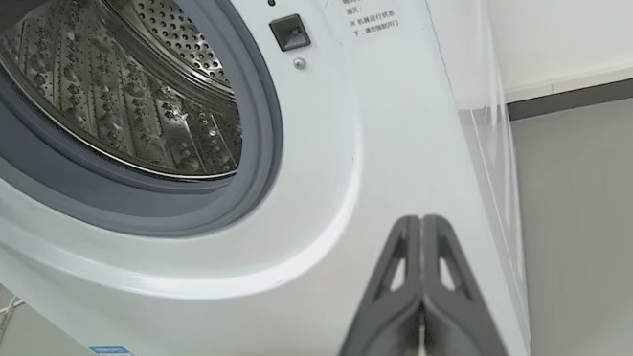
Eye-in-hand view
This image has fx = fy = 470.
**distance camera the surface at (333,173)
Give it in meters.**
The surface at (333,173) sits about 0.41 m away.

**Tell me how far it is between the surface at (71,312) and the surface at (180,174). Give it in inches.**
approx 9 in

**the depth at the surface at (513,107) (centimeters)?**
93 cm from the camera.

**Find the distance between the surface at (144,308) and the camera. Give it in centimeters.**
The depth is 60 cm.

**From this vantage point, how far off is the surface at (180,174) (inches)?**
About 24 in from the camera.

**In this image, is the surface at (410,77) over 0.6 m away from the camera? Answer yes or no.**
no

